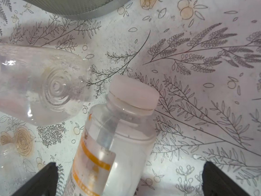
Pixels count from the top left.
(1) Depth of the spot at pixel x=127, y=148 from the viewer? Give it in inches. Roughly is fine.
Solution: 4
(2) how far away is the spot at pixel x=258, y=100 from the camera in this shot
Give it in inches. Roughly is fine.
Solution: 5
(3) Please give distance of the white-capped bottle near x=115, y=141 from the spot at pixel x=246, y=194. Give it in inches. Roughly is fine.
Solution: 3
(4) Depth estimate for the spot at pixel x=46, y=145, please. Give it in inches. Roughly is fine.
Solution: 8
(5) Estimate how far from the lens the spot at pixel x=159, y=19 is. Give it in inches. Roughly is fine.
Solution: 5
